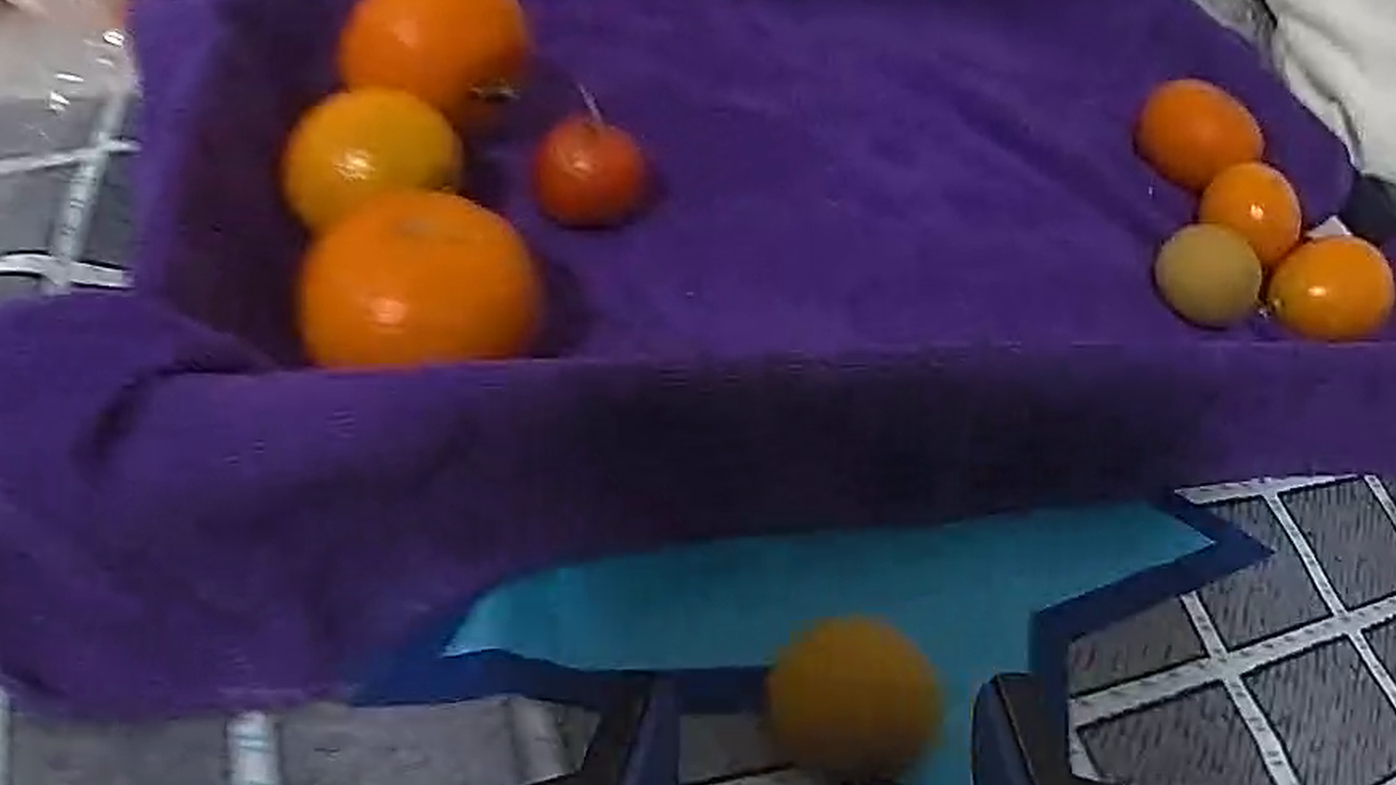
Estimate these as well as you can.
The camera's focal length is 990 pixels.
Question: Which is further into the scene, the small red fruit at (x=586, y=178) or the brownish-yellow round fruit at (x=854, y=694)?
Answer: The small red fruit

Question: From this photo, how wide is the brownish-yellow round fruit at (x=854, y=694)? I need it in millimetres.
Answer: 26 mm

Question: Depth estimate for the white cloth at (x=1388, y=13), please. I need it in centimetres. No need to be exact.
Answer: 35 cm

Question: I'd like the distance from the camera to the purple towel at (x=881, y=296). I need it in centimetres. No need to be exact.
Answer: 21 cm

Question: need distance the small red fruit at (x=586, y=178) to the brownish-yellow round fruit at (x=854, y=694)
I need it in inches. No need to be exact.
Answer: 5 in

